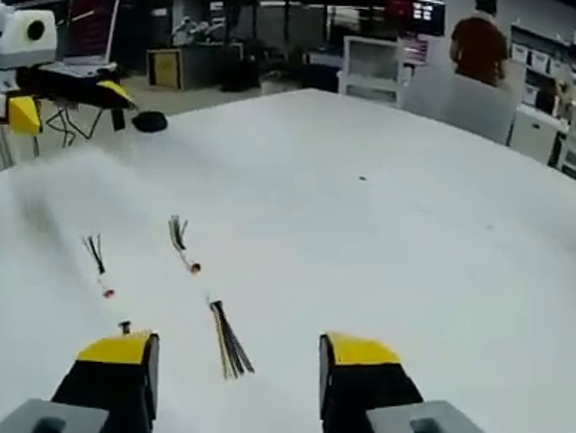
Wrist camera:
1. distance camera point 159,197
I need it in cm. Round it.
I'd estimate 38 centimeters.
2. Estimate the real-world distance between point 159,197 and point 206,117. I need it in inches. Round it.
About 15 inches apart.
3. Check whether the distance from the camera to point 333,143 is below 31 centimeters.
no
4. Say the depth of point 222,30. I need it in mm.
I'd estimate 4639 millimeters.
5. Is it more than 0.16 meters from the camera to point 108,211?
yes
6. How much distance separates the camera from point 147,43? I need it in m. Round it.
About 4.50 meters from the camera.
